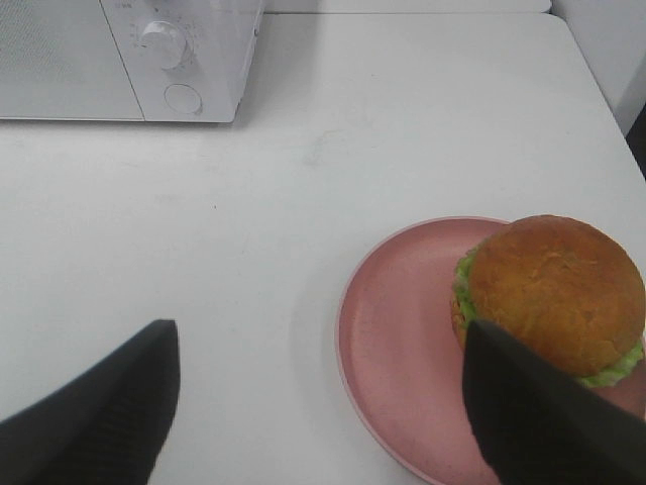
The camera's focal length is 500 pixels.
more remote of the pink plate near (399, 334) and the burger near (554, 295) = pink plate
more remote of pixel (257, 355) and pixel (280, 135) = pixel (280, 135)
more remote of pixel (587, 90) and pixel (47, 333) = pixel (587, 90)
more remote of pixel (492, 57) and pixel (341, 227) = pixel (492, 57)
the pink plate near (399, 334) to the burger near (554, 295) straight line (inches) = 4.5
